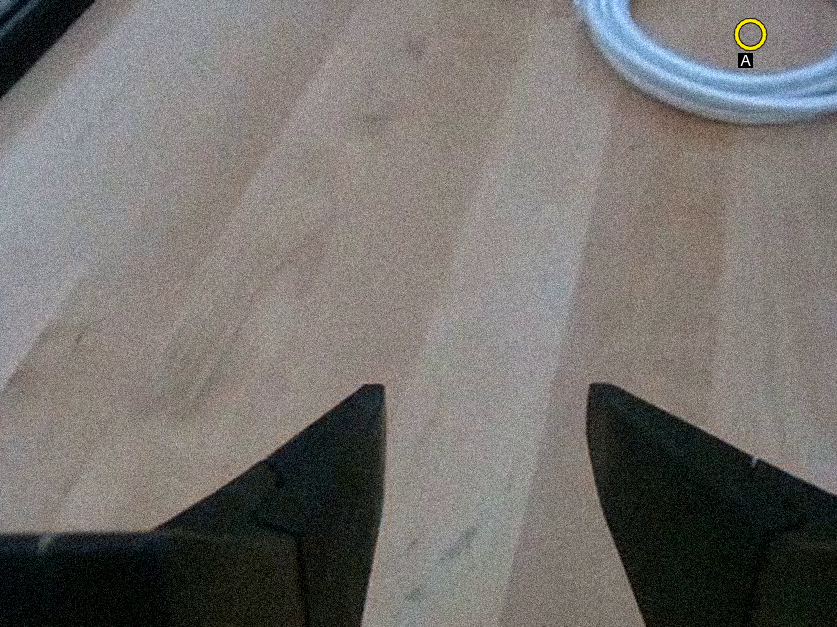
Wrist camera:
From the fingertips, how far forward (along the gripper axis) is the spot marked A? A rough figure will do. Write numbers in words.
twenty centimetres
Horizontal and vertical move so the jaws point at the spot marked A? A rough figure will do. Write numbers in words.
fourteen centimetres right, eight centimetres up
